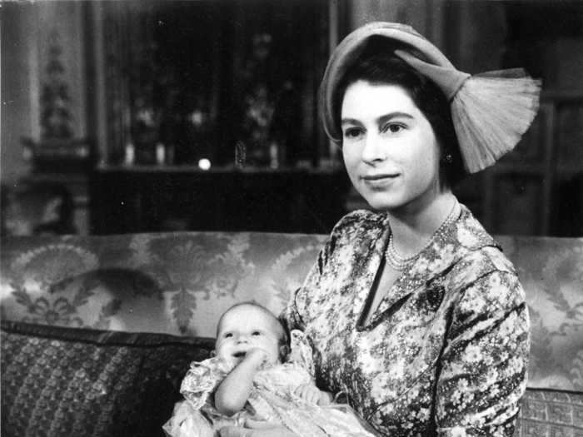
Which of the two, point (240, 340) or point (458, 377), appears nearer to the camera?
point (458, 377)

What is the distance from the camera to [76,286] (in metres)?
2.11

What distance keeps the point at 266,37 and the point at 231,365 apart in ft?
10.2

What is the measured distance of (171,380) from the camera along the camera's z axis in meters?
1.80

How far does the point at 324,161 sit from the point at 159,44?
58.6 inches

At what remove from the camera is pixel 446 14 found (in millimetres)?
2920

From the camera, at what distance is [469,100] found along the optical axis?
1.22 m

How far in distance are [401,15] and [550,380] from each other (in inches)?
42.1

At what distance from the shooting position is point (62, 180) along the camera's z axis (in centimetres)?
446

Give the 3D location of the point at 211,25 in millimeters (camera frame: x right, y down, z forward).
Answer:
(-528, -1283, 4371)

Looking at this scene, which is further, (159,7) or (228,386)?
(159,7)

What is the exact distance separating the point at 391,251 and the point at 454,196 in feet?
0.61

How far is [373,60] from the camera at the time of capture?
1280mm

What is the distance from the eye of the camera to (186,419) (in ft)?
4.61

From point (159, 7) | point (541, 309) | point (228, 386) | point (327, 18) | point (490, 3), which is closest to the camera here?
point (228, 386)

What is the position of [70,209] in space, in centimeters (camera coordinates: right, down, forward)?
(-150, -6, 445)

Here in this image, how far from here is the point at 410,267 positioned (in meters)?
1.35

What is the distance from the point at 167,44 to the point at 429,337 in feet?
12.2

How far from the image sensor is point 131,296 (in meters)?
2.09

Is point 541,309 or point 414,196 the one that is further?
point 541,309

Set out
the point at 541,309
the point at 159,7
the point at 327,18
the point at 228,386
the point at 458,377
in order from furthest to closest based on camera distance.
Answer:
1. the point at 159,7
2. the point at 327,18
3. the point at 541,309
4. the point at 228,386
5. the point at 458,377

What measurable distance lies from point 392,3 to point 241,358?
104cm

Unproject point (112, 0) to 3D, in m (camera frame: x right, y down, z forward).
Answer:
(-1.39, -1.69, 5.09)
